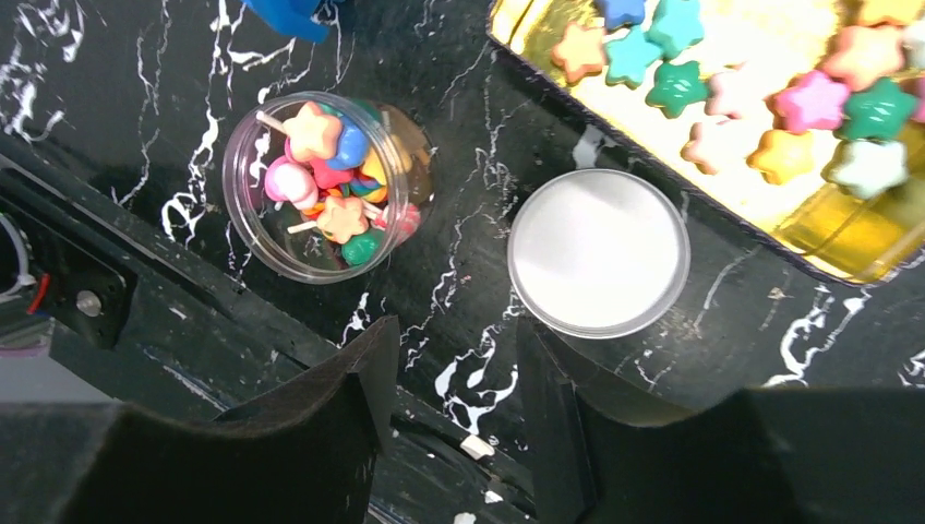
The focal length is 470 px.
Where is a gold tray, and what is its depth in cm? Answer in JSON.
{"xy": [852, 237], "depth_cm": 19.5}
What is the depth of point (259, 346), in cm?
31.7
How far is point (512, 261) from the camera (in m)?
0.243
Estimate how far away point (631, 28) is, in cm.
19.3
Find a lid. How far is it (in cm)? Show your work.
Location: (599, 246)
Endpoints: (508, 253), (689, 253)
Apparent size = 689 - 508 = 181 px
Actual size ≈ 8.7 cm
Distance = focal length · actual size / apparent size = 470 · 8.7 / 181 = 22.6 cm
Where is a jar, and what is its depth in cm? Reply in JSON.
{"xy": [303, 255], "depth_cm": 23.5}
